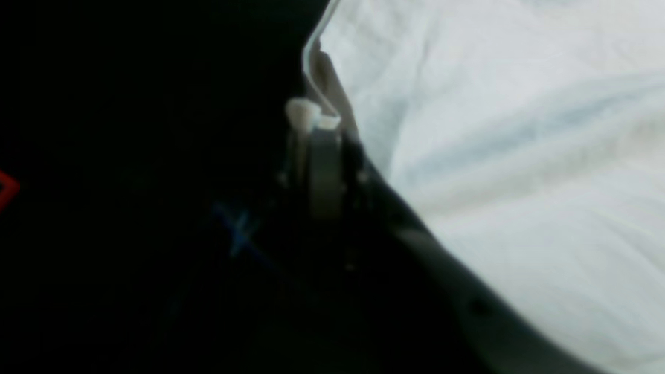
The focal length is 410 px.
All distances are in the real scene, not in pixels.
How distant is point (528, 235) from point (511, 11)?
15.5 centimetres

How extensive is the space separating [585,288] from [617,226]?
48 mm

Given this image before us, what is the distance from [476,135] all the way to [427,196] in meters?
0.05

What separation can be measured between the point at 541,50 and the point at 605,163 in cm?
8.6

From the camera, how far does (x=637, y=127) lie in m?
0.28

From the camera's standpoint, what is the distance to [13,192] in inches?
7.22

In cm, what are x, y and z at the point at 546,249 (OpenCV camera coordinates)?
(12.5, 3.6, 24.4)

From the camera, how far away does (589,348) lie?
23.5 cm

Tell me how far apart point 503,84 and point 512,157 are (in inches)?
1.95

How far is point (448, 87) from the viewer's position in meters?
0.26

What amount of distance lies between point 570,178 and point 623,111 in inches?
2.89

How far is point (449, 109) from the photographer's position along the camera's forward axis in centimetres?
25.1

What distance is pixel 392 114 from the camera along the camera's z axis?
242 millimetres

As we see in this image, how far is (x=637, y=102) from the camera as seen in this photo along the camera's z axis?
0.945ft

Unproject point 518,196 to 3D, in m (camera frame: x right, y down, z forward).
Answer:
(0.111, 0.006, 0.248)

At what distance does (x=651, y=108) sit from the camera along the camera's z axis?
0.29 metres

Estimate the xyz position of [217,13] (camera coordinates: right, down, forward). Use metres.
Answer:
(-0.068, -0.102, 0.232)

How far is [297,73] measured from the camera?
234mm
